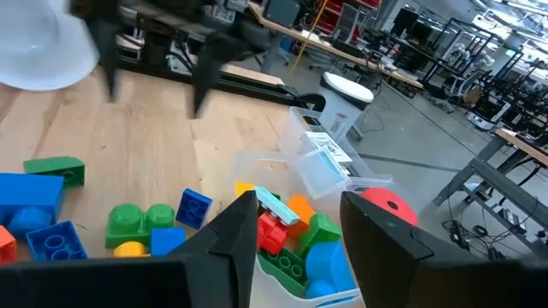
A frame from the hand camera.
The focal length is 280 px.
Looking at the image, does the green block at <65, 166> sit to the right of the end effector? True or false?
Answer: false
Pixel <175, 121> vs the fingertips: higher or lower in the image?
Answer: higher
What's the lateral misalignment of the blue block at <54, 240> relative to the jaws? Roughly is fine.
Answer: left: 20 cm
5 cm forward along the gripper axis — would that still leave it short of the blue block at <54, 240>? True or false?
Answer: true
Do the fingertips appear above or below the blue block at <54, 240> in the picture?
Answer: above
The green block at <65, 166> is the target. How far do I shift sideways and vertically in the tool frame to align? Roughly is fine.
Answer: left: 23 cm, down: 6 cm
